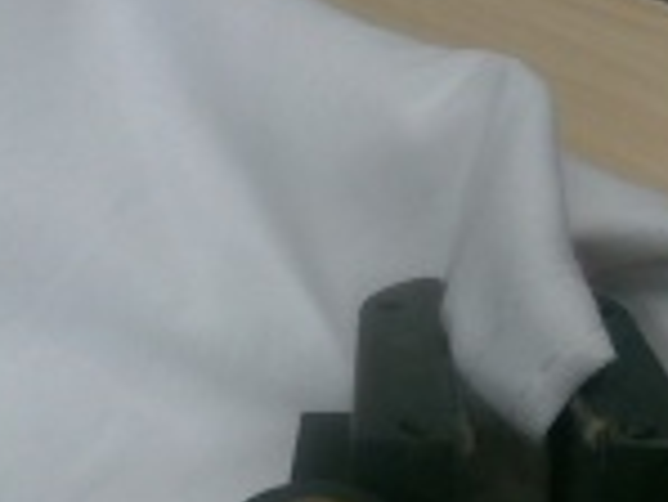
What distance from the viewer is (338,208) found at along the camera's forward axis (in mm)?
119

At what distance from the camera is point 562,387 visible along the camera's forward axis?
0.264 ft

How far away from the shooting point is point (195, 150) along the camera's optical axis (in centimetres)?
13.1

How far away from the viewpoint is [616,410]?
0.245 feet

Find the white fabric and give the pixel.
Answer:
(2,410)

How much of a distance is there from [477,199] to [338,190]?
0.066 ft

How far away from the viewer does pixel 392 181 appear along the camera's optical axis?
116 millimetres

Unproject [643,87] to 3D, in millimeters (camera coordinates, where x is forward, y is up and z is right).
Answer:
(355, 60, 114)

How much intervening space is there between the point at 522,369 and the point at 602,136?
0.902ft

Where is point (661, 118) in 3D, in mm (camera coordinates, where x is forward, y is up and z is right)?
(343, 47, 117)

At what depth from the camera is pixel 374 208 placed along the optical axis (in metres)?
0.116

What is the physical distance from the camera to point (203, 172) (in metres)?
0.130

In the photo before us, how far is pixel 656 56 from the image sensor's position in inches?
14.36

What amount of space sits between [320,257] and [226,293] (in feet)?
0.041

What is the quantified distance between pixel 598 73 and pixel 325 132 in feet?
0.876
